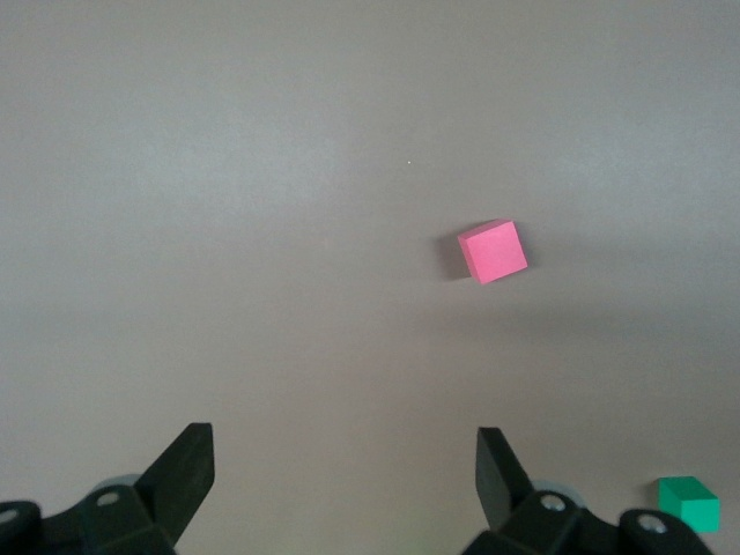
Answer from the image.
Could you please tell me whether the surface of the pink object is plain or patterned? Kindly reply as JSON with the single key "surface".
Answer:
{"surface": "plain"}
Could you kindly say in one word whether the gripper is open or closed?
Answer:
Open
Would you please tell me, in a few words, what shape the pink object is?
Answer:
A cube
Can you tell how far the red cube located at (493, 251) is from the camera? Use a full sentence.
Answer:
The z-distance from the camera to the red cube located at (493, 251) is 532 mm.
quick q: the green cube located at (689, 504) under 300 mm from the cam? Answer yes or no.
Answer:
no
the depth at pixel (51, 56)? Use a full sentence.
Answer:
Pixel (51, 56) appears at a camera distance of 561 mm.
